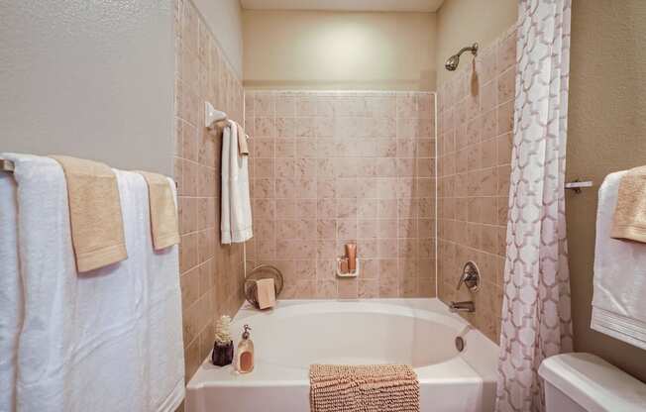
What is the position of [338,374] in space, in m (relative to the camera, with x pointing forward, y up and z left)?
(1.19, -0.72, -0.07)

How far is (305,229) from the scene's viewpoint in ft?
7.14

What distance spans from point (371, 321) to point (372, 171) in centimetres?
112

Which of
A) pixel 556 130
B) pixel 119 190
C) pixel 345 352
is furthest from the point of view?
pixel 345 352

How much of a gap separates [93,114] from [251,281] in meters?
1.57

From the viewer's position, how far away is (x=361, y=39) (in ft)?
7.13

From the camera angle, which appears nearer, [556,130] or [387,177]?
[556,130]

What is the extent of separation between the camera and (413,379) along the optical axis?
3.84ft

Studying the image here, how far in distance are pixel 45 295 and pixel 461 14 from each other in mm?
2385

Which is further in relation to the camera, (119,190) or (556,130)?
(556,130)

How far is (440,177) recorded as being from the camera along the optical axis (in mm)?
2131

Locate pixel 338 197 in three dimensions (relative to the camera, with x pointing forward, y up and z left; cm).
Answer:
(217, 7, -12)

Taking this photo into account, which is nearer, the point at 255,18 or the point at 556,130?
the point at 556,130

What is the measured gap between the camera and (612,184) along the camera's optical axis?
2.49 feet

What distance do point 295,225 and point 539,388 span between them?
1.62m

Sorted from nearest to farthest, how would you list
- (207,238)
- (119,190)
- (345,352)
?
(119,190) → (207,238) → (345,352)

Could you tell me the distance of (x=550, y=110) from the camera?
101cm

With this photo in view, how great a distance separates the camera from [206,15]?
1.43 meters

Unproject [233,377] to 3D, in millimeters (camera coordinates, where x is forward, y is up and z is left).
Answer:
(1210, -749, 391)

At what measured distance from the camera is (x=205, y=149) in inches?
55.7

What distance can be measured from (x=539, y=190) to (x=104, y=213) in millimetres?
1325

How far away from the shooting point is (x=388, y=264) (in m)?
2.19

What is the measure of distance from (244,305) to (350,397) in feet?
3.82
